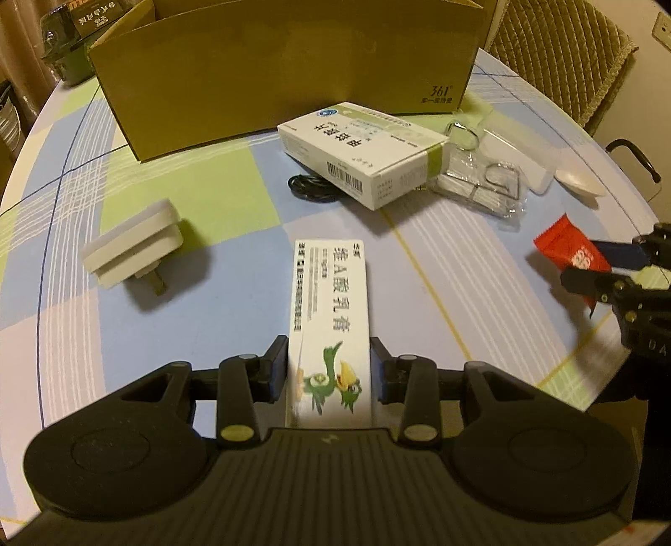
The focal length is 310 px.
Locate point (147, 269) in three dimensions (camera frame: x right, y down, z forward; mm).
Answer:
(-102, 2, 151)

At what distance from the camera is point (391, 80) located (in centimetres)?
23.2

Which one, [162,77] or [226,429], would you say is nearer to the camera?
[226,429]

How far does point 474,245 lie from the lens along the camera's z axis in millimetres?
198

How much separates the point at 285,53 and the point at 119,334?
0.224 meters

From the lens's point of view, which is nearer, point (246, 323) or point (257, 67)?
point (246, 323)

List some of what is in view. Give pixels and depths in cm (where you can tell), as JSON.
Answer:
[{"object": "table", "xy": [218, 294], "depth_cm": 17.7}, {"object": "black cable", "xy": [305, 189]}, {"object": "long ointment box", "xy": [329, 318], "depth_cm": 14.2}]

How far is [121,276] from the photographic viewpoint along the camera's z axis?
137 mm

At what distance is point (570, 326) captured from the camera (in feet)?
0.544

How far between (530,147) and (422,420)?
31.5 cm

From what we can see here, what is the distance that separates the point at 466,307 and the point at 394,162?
0.095 metres

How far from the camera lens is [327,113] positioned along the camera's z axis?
22.4 centimetres

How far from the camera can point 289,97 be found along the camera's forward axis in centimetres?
22.7

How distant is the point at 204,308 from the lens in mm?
172

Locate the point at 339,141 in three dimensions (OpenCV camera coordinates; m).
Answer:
(0.005, -0.078, 0.186)

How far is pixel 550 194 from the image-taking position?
0.748 ft

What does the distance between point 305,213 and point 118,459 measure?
185mm

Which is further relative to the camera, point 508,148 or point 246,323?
point 508,148
